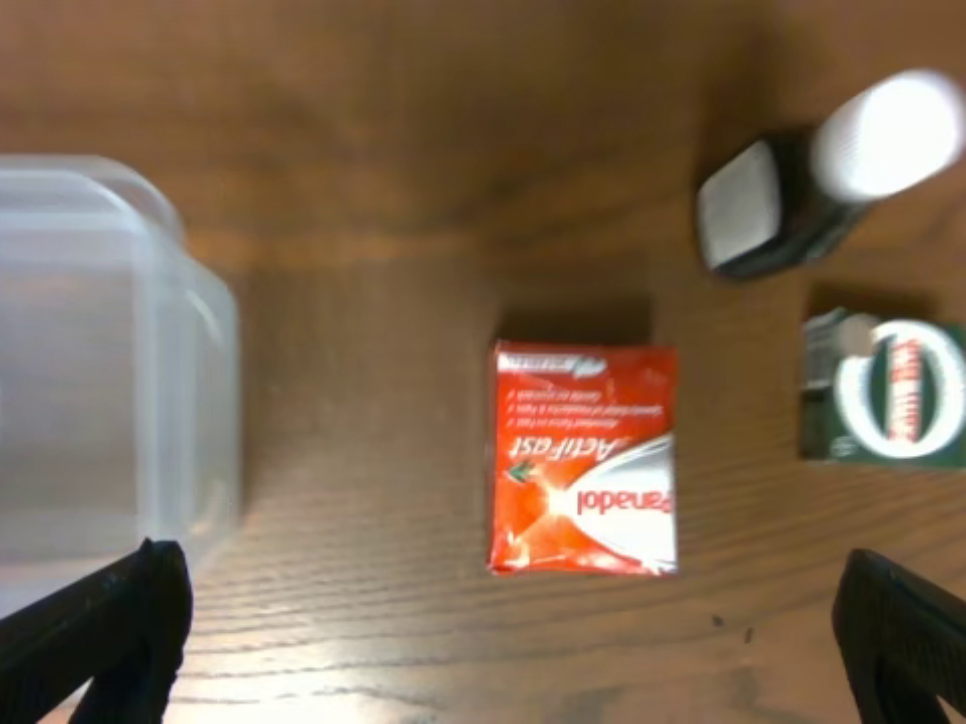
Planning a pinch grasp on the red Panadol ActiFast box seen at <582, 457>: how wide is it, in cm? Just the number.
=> 6.6
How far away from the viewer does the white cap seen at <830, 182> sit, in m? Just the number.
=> 0.196
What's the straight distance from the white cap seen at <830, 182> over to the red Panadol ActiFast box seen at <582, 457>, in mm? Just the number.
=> 122
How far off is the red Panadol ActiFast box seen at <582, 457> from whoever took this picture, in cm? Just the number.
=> 24.0
